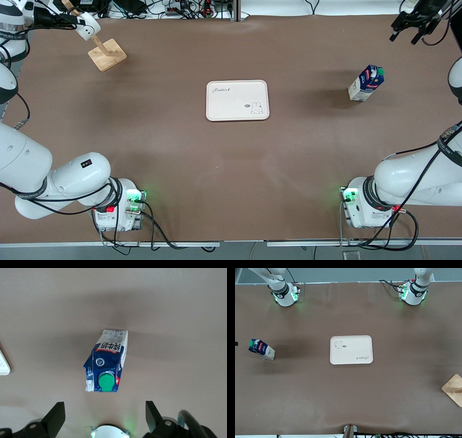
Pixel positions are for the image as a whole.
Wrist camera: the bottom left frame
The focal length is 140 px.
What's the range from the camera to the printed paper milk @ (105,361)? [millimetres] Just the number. 270
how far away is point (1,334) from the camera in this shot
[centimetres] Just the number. 49.7
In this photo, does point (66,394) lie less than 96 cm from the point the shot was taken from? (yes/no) Yes.
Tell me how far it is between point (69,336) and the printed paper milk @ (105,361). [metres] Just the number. 0.242
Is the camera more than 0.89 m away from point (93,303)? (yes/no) No.
